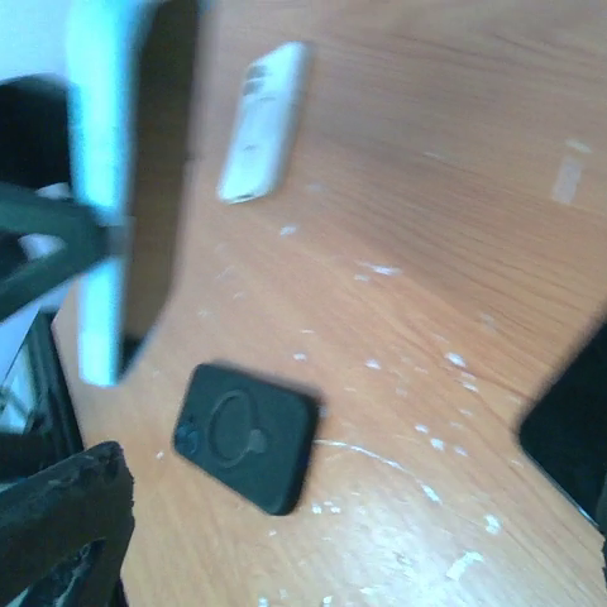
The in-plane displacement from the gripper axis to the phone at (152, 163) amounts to 2.7 inches to the left and 1.5 inches up.
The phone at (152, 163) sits 6.2 inches from the camera.
